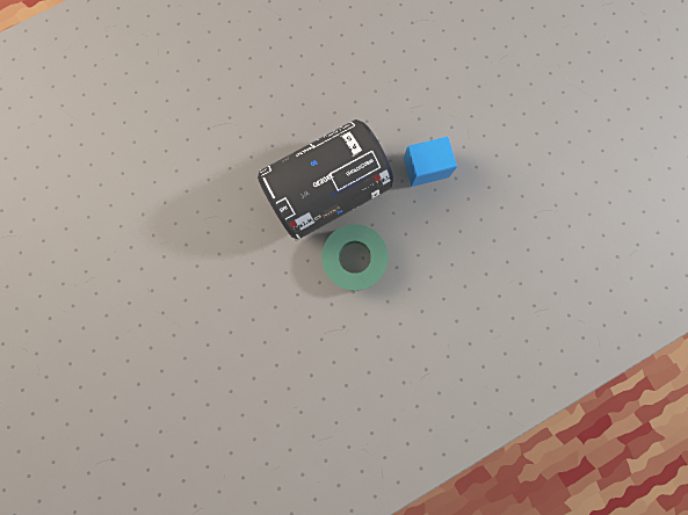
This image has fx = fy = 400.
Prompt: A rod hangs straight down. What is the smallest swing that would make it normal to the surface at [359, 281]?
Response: ~0°

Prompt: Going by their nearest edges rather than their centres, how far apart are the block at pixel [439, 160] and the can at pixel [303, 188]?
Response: ~2.2 centimeters

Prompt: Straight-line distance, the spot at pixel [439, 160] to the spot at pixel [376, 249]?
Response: ~10.5 centimeters

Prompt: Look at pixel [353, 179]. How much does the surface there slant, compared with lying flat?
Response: ~33°

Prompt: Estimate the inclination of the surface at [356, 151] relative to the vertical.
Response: ~88°

